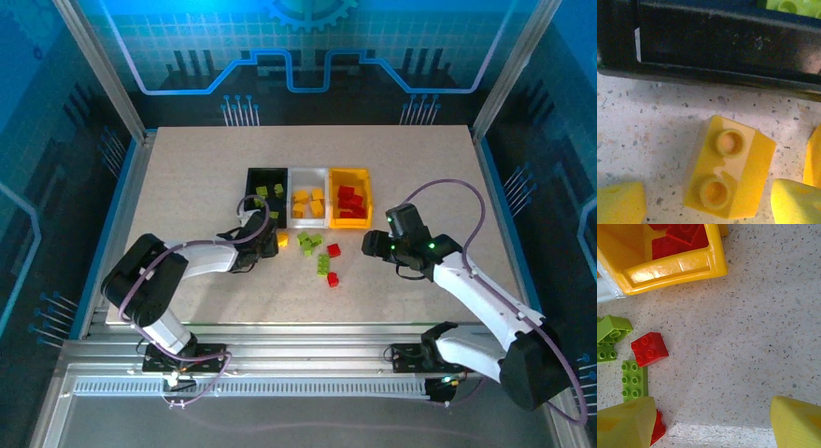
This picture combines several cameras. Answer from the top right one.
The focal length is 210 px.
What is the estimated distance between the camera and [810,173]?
101mm

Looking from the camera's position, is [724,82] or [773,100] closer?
[724,82]

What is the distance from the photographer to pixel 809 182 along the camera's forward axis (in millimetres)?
101

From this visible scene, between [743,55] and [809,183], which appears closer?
[743,55]

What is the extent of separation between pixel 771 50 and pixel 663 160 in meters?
0.064

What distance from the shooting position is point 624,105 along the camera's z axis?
3.78 inches

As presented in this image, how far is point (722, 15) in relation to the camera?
0.060 metres

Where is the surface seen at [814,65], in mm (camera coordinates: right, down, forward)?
(34, -15, 70)

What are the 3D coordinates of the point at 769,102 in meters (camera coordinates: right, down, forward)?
(0.030, -0.005, 0.106)

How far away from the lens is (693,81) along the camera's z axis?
0.073 m

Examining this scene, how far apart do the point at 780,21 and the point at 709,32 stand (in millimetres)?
21

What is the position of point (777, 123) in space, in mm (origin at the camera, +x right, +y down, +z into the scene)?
(33, 6, 106)

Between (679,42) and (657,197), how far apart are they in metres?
0.067

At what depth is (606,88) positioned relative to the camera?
9.6 cm

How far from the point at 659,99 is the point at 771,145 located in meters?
0.053

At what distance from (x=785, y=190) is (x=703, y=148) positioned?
3.4 cm

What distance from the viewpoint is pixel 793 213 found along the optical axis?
0.072m

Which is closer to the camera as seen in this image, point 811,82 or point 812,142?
point 811,82

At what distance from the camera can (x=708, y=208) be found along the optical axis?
0.070 metres

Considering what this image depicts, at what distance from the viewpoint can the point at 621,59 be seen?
2.57 inches
